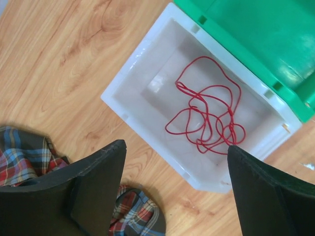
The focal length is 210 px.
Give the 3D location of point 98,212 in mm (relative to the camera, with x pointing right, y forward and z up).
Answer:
(-28, 106, -46)

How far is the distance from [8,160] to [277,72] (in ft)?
1.327

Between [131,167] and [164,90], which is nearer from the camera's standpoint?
[164,90]

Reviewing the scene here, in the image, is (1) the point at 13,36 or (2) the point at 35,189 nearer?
(2) the point at 35,189

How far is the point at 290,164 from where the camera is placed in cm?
25.2

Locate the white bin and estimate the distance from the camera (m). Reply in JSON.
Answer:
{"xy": [127, 101], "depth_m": 0.245}

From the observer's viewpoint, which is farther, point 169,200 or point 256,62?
point 169,200

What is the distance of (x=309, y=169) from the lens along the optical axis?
0.805ft

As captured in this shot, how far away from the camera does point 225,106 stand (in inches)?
10.47

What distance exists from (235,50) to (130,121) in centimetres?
12.4

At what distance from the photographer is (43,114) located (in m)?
0.362

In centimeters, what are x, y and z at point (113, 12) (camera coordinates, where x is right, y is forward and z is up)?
(-6.0, 29.9, 14.5)

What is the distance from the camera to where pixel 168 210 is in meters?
0.316

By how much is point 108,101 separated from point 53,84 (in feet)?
0.536

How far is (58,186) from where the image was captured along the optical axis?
0.072 metres

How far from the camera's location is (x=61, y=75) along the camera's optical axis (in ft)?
1.115

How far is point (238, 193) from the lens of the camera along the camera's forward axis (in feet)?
0.382
